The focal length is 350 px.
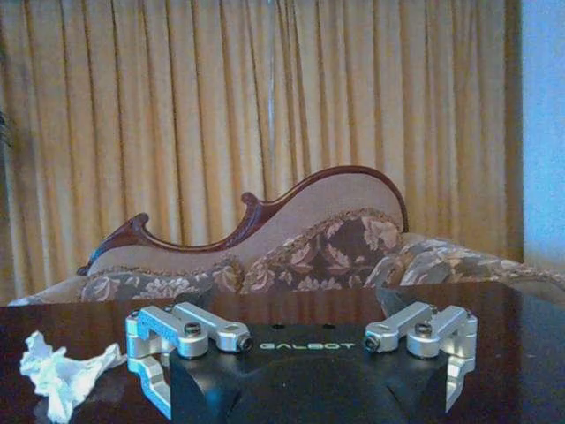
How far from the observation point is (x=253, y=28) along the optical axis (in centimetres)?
219.8

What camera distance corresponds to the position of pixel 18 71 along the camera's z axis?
7.173ft

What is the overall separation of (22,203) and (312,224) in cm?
194.0

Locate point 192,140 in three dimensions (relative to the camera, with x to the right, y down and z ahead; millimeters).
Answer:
(-566, -475, 2235)

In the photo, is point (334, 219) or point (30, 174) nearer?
point (334, 219)

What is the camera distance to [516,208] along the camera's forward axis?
7.440 feet

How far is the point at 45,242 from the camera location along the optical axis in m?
2.239

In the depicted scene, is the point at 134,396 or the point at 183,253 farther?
the point at 183,253

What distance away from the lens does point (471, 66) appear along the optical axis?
2264 millimetres

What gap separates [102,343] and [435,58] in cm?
251.9

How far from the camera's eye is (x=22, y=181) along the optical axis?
2.238 meters

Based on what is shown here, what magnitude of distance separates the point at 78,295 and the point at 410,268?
1.365 m

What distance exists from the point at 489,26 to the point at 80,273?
9.463 feet

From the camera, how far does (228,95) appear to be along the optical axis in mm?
2222

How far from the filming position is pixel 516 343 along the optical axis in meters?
0.381

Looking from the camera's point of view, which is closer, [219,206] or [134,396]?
[134,396]

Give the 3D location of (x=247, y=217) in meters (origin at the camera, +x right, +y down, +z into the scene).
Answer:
(-0.162, 0.019, 1.773)

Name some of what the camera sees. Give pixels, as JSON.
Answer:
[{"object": "tabletop", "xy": [530, 354]}]
